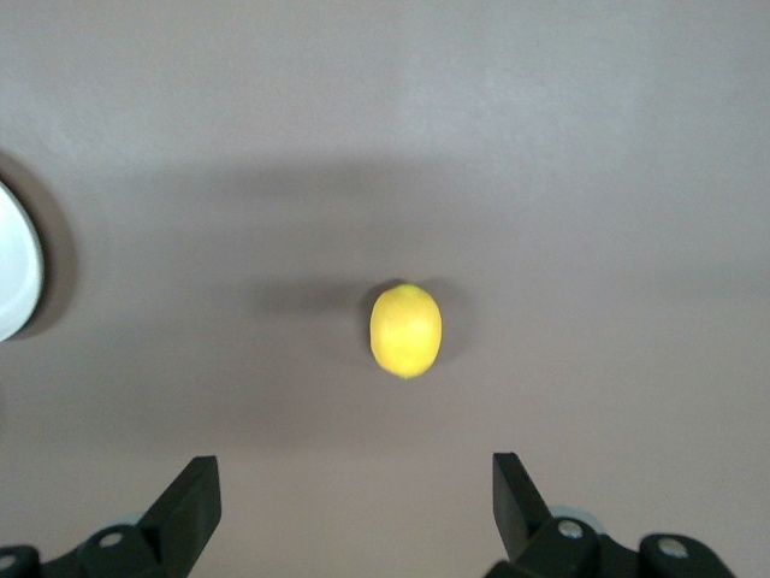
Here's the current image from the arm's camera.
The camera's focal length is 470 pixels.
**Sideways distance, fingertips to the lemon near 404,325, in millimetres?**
From here, 27 mm to the right.

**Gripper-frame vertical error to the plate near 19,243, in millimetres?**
The gripper should go 72 mm up.

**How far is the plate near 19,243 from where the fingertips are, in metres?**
Something like 0.431 m.

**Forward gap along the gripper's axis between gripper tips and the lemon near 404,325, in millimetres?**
The lemon near 404,325: 219 mm.

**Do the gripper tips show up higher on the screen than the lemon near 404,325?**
No.

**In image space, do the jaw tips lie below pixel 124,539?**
No.

